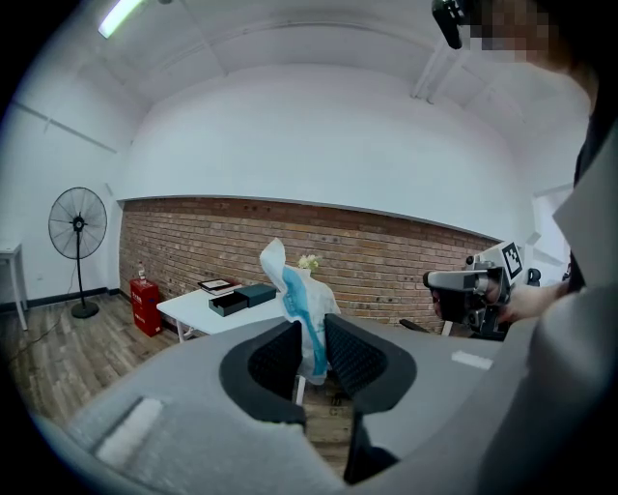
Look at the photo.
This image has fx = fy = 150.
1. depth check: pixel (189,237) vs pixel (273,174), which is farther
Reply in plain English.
Pixel (189,237) is further.
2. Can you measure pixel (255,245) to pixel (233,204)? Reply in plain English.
Somewhere around 0.403 meters.
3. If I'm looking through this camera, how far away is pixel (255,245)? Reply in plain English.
Maybe 1.098 meters.
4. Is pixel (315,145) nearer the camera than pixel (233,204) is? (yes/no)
yes
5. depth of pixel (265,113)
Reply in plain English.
It's 0.966 meters away.
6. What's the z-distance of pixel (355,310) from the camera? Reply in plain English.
It's roughly 1.053 meters from the lens.
